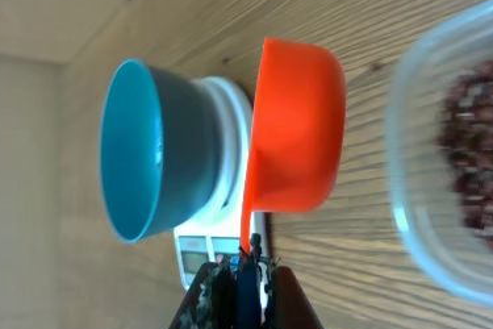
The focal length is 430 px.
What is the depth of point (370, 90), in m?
0.30
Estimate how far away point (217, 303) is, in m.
0.07
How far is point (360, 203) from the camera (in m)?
0.30
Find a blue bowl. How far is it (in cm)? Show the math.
Pixel: (175, 134)
Edges: (159, 70), (159, 232)
Apparent size = 232 − 70 = 162 px
Actual size ≈ 13.5 cm
Depth = focal length × actual size / apparent size = 430 × 13.5 / 162 = 35.8 cm
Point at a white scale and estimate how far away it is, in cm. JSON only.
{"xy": [207, 236], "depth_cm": 42.8}
